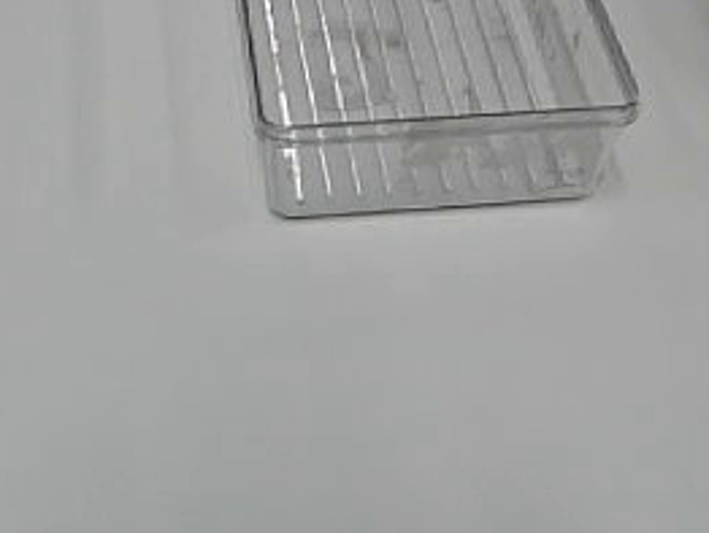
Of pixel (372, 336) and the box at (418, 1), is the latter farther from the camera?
Yep.
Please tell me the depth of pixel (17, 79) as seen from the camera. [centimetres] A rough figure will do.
52 centimetres.
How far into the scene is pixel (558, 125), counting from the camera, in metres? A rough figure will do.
0.47 metres.
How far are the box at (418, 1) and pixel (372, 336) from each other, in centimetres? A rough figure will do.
18 centimetres.
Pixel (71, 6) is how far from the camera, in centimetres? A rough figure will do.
55 centimetres.
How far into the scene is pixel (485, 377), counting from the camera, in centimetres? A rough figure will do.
44 centimetres.
